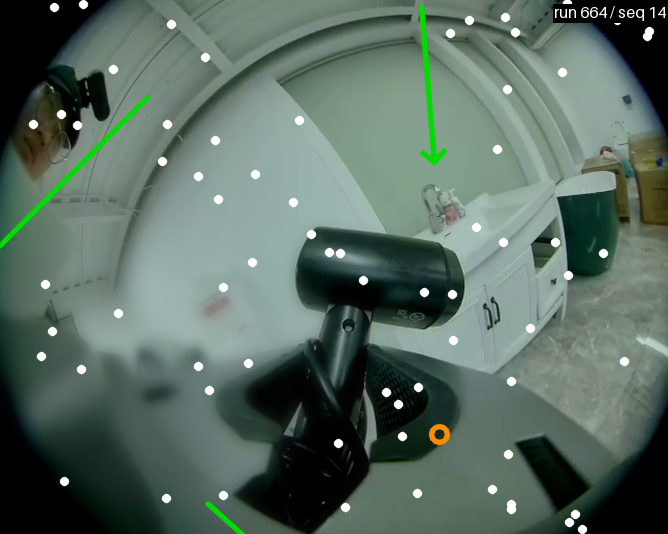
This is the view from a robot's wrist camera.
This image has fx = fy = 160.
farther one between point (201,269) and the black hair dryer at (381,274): Point (201,269).
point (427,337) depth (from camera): 450 millimeters.
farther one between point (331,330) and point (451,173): Point (451,173).
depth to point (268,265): 984 millimeters.
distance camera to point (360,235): 116 millimeters.
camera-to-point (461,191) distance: 912 millimeters.
